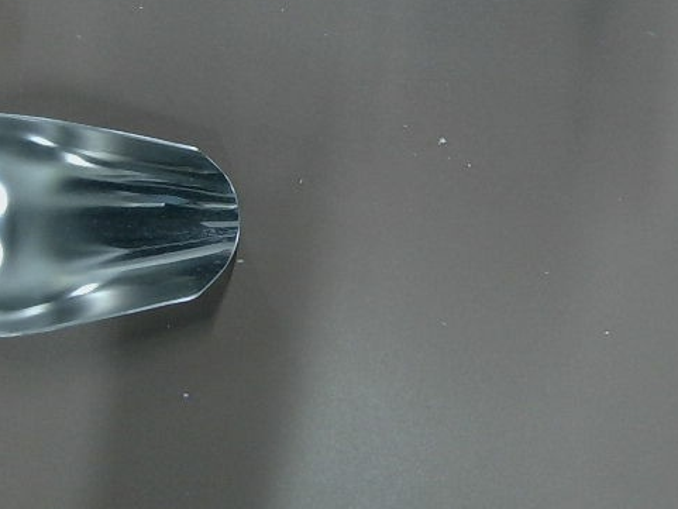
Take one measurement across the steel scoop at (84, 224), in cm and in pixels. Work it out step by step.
True size: about 9.1 cm
Edges: (84, 126), (84, 322)
Size in the image = 322 - 126 = 196 px
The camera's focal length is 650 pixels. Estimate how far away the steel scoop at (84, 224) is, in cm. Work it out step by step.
Distance from the camera = focal length * true size / size in the image = 650 * 9.1 / 196 = 30.2 cm
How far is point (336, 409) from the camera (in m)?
0.320
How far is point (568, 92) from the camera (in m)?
0.312
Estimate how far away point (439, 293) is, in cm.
31.6
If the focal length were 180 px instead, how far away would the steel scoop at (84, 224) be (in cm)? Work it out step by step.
Distance from the camera = focal length * true size / size in the image = 180 * 9.1 / 196 = 8.4 cm
